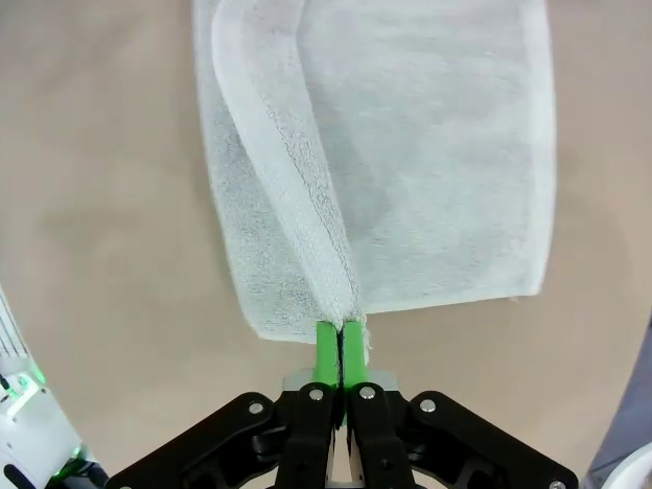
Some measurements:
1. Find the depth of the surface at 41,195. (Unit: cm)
about 22.7 cm
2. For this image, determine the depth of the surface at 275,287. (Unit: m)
about 0.235 m
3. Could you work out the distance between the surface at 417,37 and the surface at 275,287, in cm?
about 17.4 cm
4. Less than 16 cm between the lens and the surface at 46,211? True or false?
false
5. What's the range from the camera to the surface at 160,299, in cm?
about 25.2 cm
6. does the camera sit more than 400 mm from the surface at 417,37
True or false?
false
